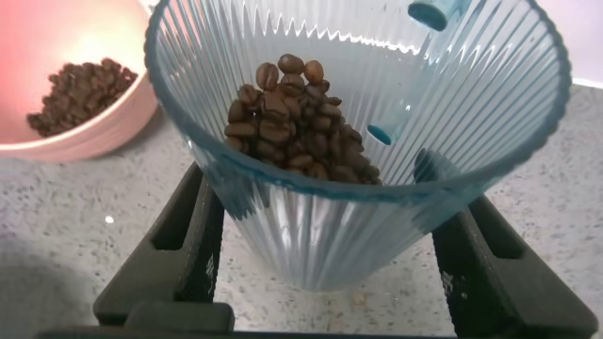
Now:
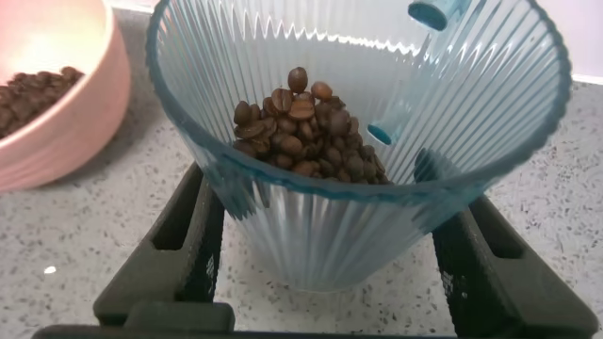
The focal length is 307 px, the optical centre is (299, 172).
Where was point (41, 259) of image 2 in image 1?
[102, 211]
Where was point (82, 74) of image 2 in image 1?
[119, 66]
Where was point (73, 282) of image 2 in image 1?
[127, 229]
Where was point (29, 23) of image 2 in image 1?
[79, 23]
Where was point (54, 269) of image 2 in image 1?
[112, 219]
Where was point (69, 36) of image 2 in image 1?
[110, 34]
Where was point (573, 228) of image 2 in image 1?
[506, 193]
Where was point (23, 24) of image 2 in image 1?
[74, 25]
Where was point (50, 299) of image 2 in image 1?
[112, 240]
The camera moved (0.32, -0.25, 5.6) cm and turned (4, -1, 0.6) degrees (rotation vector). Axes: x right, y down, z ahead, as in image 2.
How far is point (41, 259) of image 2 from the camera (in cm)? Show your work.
In image 1: (102, 211)
Lens distortion: small
With the camera's turn undone = (102, 211) rotated by (-4, 1, -0.6) degrees = (108, 235)
Disparity in x = 108 - 41 = 67 px
Pixels from centre = 108 - 299 = -191 px
Depth = (focal length × move right - pixels from centre × move ahead) / disparity = (307 × 0.32 - (-191) × 5.6) / 67 = (98.24 - (-1069.6)) / 67 = 1167.84 / 67 = 17.4 cm
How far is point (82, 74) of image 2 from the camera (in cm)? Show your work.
In image 1: (119, 66)
Lens distortion: small
With the camera's turn undone = (119, 66) rotated by (-4, 1, -0.6) degrees = (129, 92)
Disparity in x = 129 - 82 = 47 px
Pixels from centre = 129 - 299 = -170 px
Depth = (focal length × move right - pixels from centre × move ahead) / disparity = (307 × 0.32 - (-170) × 5.6) / 47 = (98.24 - (-952)) / 47 = 1050.24 / 47 = 22.3 cm
